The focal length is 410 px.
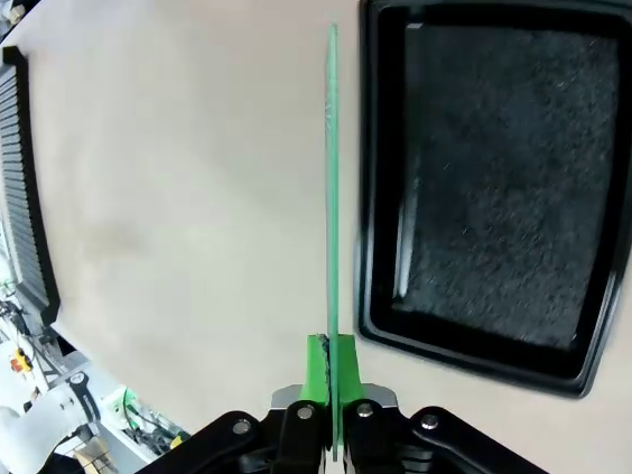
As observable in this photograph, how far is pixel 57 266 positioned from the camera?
574mm

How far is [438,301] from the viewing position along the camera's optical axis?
21.7cm

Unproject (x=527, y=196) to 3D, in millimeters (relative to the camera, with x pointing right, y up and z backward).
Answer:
(101, 20, -174)

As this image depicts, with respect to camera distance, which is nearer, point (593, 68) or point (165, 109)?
point (593, 68)

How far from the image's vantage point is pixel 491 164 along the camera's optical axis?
18.1 cm

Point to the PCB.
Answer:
(333, 188)

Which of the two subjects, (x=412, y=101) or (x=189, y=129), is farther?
(x=189, y=129)

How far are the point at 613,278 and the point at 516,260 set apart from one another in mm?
52

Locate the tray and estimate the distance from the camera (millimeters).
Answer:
[507, 165], 176 millimeters

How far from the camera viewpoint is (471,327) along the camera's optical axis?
0.21 metres

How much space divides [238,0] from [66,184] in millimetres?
375

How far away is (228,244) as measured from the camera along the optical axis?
315mm

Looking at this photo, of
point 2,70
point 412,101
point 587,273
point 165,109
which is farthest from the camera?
point 2,70

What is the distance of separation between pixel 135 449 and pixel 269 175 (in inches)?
39.20

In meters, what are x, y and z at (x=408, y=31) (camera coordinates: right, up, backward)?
(0.047, 0.106, -0.186)

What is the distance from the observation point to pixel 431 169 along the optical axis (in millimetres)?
200

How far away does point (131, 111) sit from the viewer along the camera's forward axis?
1.137 feet

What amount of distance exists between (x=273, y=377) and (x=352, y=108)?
228 millimetres

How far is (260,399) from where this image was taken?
0.35 m
